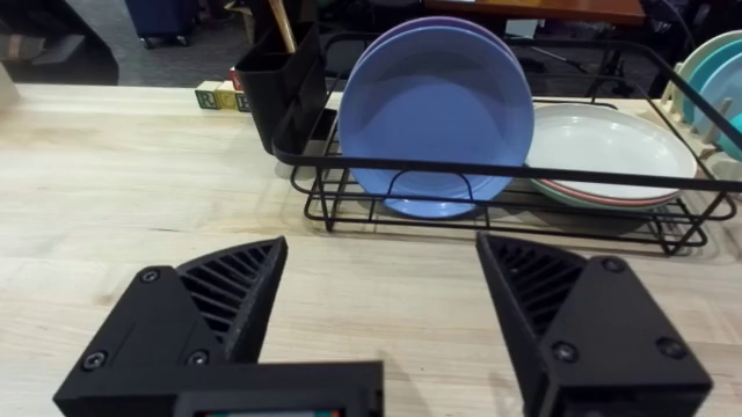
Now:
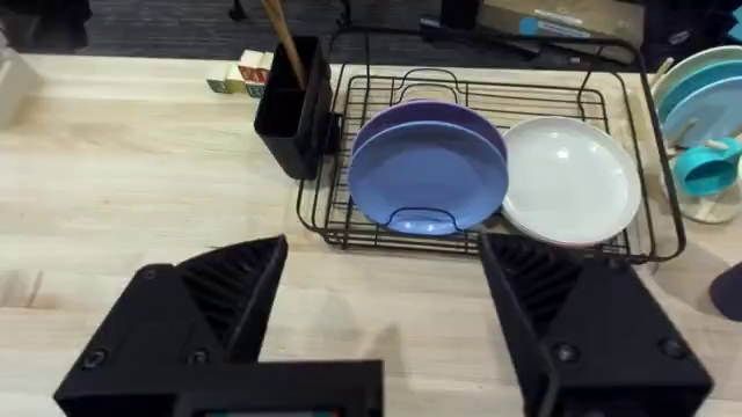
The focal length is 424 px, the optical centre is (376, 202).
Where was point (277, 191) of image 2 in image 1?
[252, 180]
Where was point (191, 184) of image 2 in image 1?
[154, 175]
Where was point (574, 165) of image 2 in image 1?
[604, 148]
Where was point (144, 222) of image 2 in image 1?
[83, 207]
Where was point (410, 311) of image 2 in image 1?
[418, 297]
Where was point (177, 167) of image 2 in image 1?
[142, 161]
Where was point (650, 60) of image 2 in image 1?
hidden
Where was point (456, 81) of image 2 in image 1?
hidden
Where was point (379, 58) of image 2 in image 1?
hidden
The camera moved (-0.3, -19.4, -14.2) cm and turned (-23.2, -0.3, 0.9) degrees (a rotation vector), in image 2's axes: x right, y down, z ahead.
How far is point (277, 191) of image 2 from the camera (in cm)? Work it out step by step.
Match in image 1: (252, 180)
Lens distortion: small
Without the rotation = (252, 180) rotated by (23.2, 0.3, -0.9) degrees = (239, -4)
Shift in y = -4 - 191 = -195 px
Pixels from centre = -4 - 202 = -206 px
Depth = (focal length * move down - pixels from centre * move ahead) / shift = (424 * (-19.4) - (-206) * (-14.2)) / (-195) = (-8225.6 - 2925.2) / (-195) = -11150.8 / (-195) = 57.2 cm
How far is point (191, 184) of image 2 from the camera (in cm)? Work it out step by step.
Match in image 1: (154, 175)
Lens distortion: small
Without the rotation = (154, 175) rotated by (23.2, 0.3, -0.9) degrees = (129, -8)
Shift in y = -8 - 184 = -192 px
Pixels from centre = -8 - 202 = -210 px
Depth = (focal length * move down - pixels from centre * move ahead) / shift = (424 * (-19.4) - (-210) * (-14.2)) / (-192) = (-8225.6 - 2982) / (-192) = -11207.6 / (-192) = 58.4 cm
